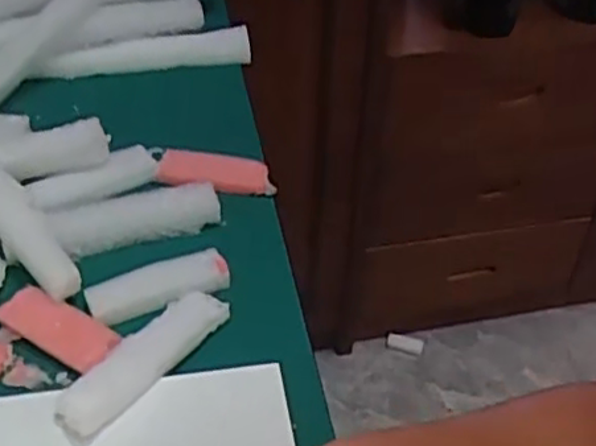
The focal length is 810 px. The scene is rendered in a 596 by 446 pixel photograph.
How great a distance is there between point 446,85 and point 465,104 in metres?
0.05

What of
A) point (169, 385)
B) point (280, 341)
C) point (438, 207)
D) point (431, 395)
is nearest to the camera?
point (169, 385)

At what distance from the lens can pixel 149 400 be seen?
44.6 cm

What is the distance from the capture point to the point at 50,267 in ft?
1.60

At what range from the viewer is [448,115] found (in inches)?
44.26

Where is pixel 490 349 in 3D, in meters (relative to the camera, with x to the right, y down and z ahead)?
(0.331, 0.216, 1.399)

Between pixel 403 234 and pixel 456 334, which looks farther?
pixel 456 334

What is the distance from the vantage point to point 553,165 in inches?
44.60

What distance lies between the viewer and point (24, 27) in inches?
26.54

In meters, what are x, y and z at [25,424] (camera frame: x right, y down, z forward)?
(-0.146, 0.108, 0.433)

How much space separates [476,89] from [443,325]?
488mm

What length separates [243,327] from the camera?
0.49m

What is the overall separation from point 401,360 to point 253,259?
0.87m

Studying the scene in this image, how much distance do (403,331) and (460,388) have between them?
13.5 centimetres

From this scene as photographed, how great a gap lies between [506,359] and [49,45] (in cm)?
97.0

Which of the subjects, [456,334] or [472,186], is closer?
[472,186]

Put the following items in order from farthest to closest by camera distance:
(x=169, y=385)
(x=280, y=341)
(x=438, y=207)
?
(x=438, y=207) → (x=280, y=341) → (x=169, y=385)

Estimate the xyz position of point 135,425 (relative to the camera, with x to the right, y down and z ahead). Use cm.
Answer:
(-8.9, 11.1, 44.3)

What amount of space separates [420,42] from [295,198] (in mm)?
269

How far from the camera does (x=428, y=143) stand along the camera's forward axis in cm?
117.3

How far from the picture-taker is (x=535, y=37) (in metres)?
1.01

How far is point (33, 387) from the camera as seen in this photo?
0.45 m

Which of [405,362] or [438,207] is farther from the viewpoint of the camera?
[405,362]
